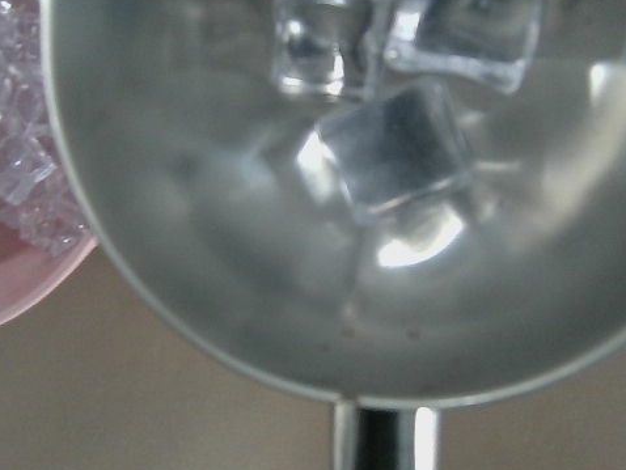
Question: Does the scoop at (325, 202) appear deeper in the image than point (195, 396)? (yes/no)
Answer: no

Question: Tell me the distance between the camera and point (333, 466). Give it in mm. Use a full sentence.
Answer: The z-distance from the camera to point (333, 466) is 98 mm.

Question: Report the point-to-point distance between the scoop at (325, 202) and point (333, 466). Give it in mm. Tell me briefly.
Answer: Straight-line distance, the scoop at (325, 202) to point (333, 466): 45 mm.

